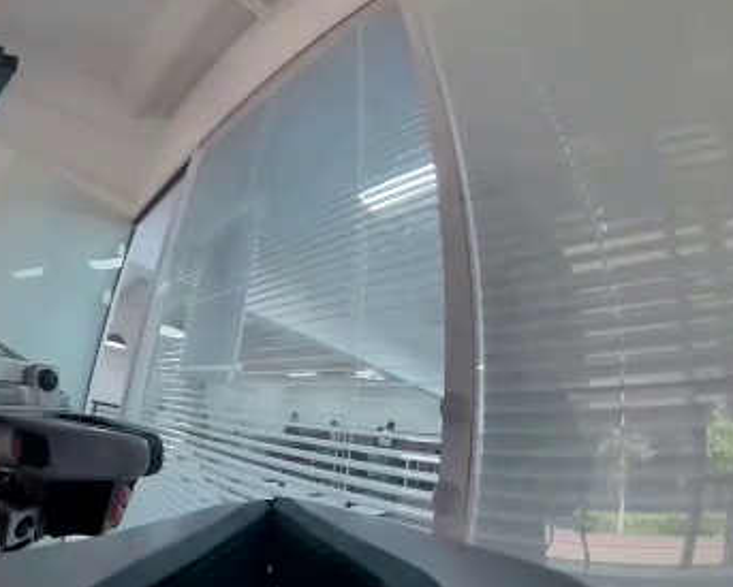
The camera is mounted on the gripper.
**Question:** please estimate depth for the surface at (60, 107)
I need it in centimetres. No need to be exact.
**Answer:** 138 cm

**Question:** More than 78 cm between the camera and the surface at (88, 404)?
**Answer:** Yes

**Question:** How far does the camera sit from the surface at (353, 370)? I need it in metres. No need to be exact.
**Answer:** 0.46 m

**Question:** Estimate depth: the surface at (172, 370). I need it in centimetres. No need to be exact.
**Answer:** 75 cm

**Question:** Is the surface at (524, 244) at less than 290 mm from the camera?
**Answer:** No

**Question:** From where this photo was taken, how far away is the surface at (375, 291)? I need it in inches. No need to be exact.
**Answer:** 19 in

